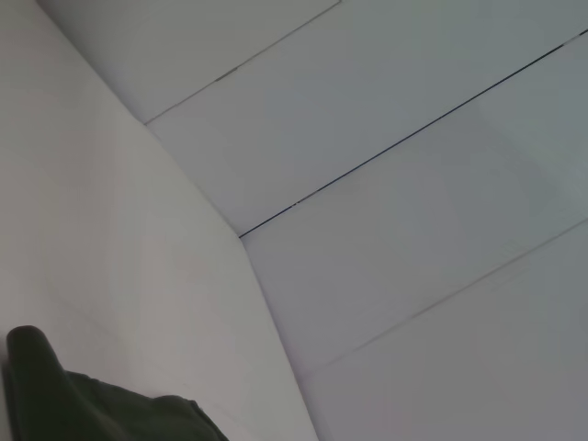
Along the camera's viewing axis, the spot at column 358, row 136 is 1.180 metres out.
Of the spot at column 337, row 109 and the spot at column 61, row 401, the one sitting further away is the spot at column 337, row 109.
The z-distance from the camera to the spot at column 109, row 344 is 0.464 metres.
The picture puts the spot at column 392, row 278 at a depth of 1.071 metres.
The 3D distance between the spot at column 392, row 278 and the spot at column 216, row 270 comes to 0.353 metres.
